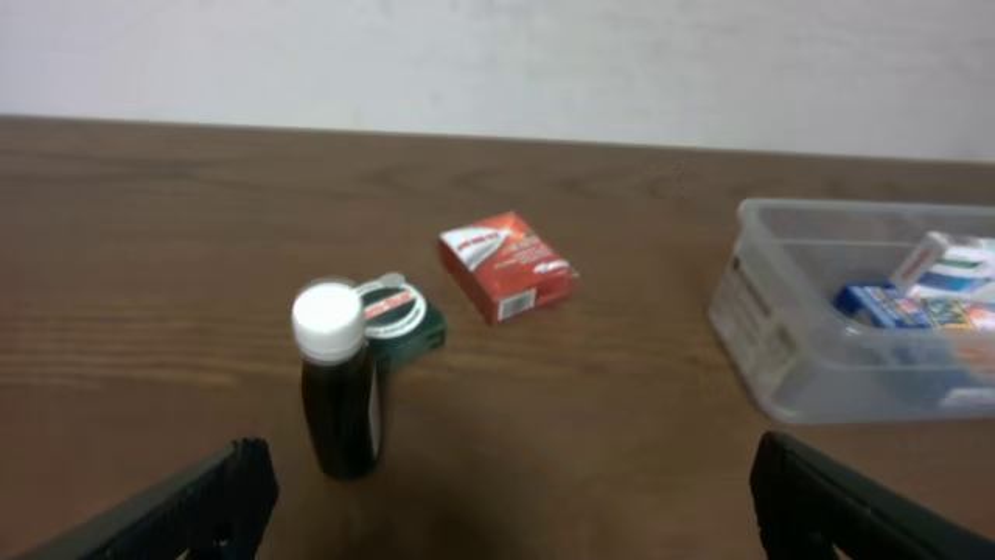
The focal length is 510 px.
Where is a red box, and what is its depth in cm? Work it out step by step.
Position in the image: (513, 274)
Endpoints: (458, 282), (552, 248)
Apparent span = √((552 - 458)² + (282 - 248)²) = 100 px
Real span ≈ 7.6 cm
Distance = focal length · real span / apparent span = 510 · 7.6 / 100 = 38.8 cm
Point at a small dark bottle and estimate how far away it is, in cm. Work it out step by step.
Position in the image: (339, 394)
Endpoints: (302, 384), (376, 374)
Apparent span = √((376 - 302)² + (384 - 374)²) = 75 px
Real span ≈ 3.2 cm
Distance = focal length · real span / apparent span = 510 · 3.2 / 75 = 21.8 cm
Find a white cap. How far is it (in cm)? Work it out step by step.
Position in the image: (327, 316)
Endpoints: (328, 282), (328, 363)
Apparent span = 363 - 282 = 81 px
Real span ≈ 3.6 cm
Distance = focal length · real span / apparent span = 510 · 3.6 / 81 = 22.7 cm
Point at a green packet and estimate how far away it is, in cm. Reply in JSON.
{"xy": [406, 321], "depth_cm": 32.8}
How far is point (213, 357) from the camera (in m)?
0.32
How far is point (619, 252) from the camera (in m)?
0.46
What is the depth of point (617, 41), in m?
0.54
